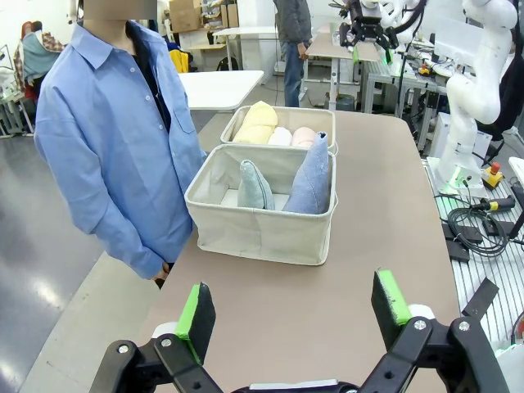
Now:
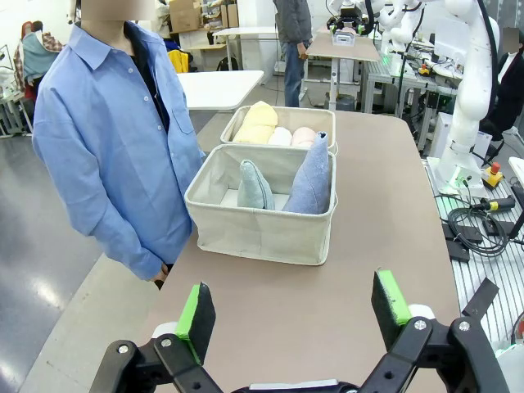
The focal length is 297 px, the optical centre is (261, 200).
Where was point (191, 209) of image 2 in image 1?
[192, 208]
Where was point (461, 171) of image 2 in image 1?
[461, 171]
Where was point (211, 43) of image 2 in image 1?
[211, 43]
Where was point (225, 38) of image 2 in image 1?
[225, 38]
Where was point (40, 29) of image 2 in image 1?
[40, 29]
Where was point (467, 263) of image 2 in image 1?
[466, 263]
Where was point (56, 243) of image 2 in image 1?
[56, 243]
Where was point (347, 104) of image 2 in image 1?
[347, 104]
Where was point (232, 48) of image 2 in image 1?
[232, 48]
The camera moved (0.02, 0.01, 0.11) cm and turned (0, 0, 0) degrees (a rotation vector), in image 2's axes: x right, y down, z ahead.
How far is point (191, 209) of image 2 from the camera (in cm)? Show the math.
Same point in image 1: (192, 208)
Lens distortion: small
Without the rotation = (192, 208) rotated by (0, 0, 0) degrees = (192, 208)
Parallax in x = 192 - 191 = 1 px, too small to triangulate
Estimated depth ~ 54.5 cm
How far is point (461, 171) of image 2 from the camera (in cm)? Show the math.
Same point in image 1: (461, 171)
Lens distortion: too large to triangulate
Estimated depth ~ 91.1 cm
